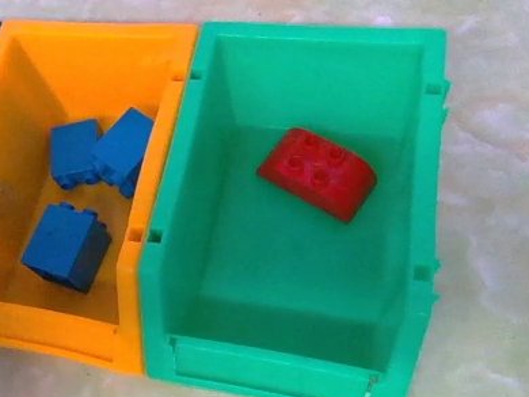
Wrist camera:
I'd like to know the width of the blue brick at 69,243. A rough figure will do. Don't use digits. -> four centimetres
How far from the blue brick at 69,243 is the orange bin at 52,73? A rough figure will do. Don't use digits. -> eleven centimetres
Tell me the distance from the viewpoint to the blue brick at 69,243. A rough figure will do. Don't use digits. -> twenty-nine centimetres
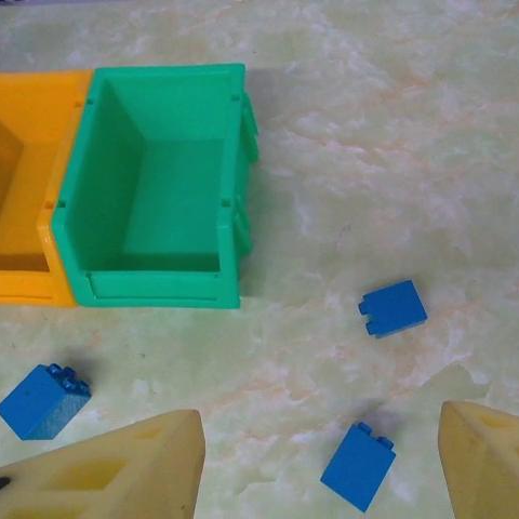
How far from the green bin at 151,222 is the orange bin at 22,118? A rough figure will do. Don't use digits. -> fifteen centimetres
Tell me the distance from the viewpoint to the green bin at 151,222. A rough figure will do. Don't use digits. -> thirty-six centimetres
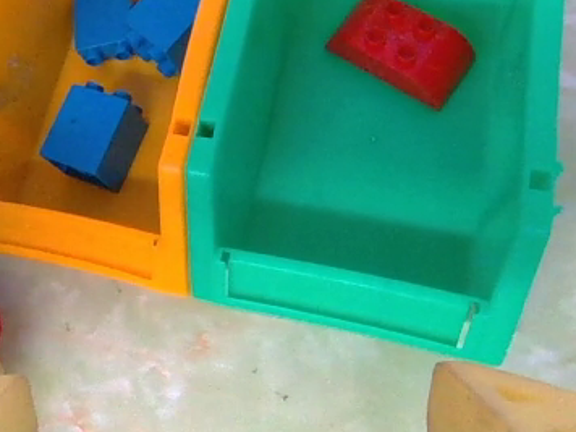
Tell me the distance from the viewpoint to the blue Lego brick at 93,141. A rough figure will do. Don't use digits. -> twenty-nine centimetres
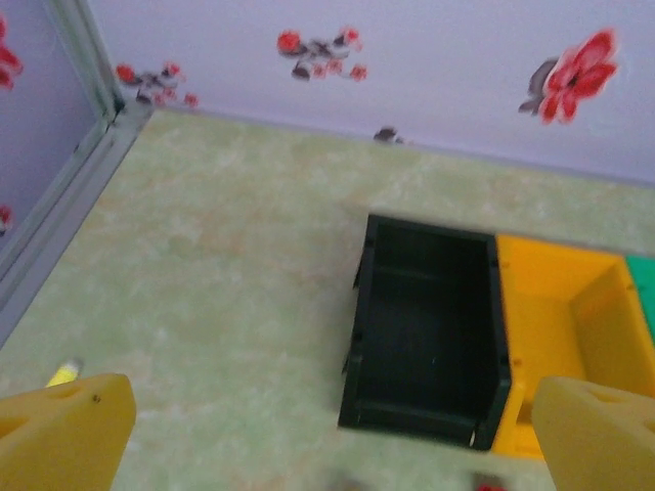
Tell me the distance from the viewpoint to the black container. A rough figure will do. Don't use digits. -> thirty-seven centimetres
